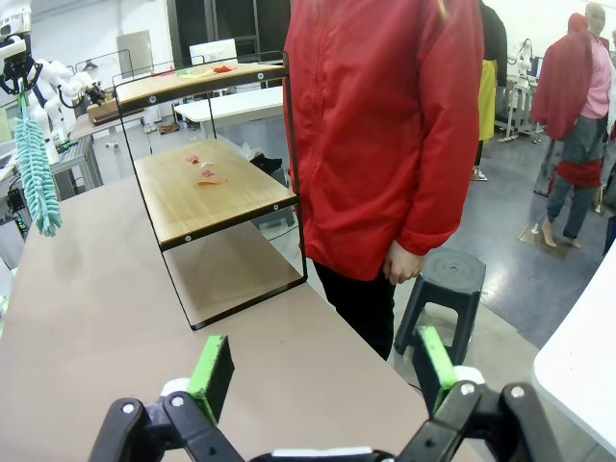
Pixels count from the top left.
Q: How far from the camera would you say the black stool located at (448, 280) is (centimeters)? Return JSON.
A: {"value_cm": 117.9}
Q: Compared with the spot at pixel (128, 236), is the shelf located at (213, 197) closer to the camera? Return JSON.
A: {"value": true}
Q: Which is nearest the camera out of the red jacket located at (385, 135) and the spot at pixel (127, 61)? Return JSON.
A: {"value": "red jacket located at (385, 135)"}
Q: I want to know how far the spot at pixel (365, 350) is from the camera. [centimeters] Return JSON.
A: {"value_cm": 45.3}
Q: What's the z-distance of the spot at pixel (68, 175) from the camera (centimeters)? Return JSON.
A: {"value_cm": 229.5}
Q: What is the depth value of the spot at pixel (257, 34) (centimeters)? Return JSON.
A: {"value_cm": 684.6}
